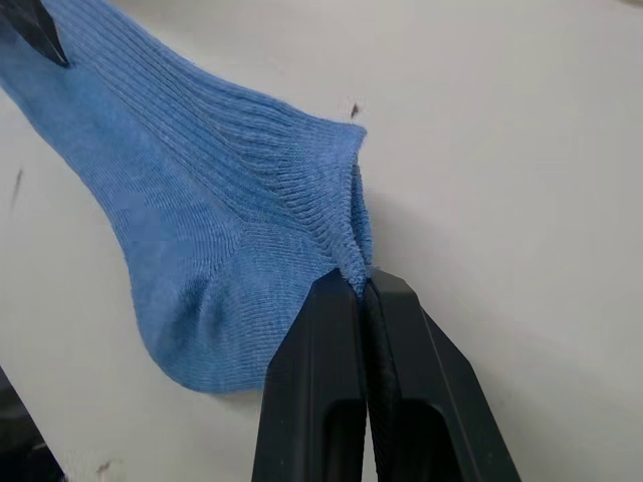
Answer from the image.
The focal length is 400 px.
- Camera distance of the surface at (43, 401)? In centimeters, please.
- 14.8 cm
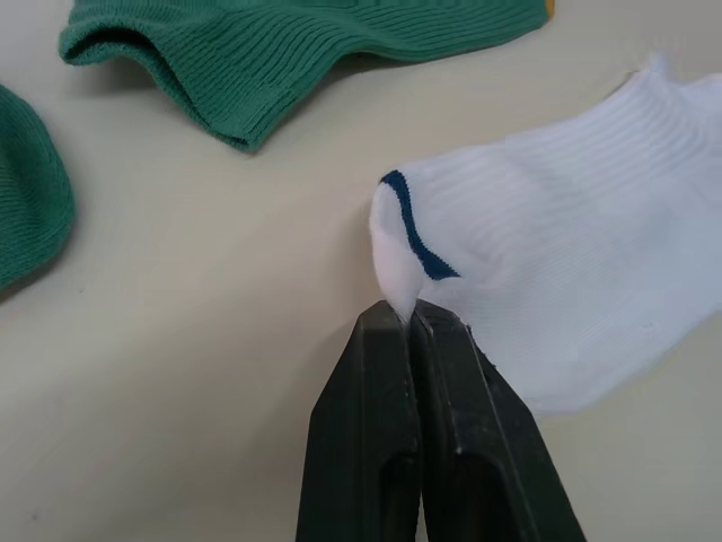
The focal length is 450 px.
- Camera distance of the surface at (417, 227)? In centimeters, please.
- 11.2 cm
